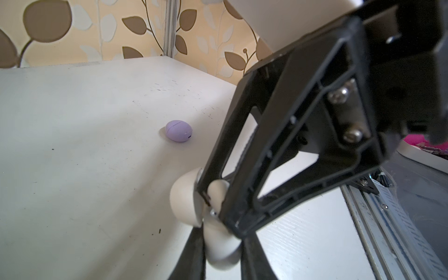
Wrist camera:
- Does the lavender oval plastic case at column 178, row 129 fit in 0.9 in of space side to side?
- Nope
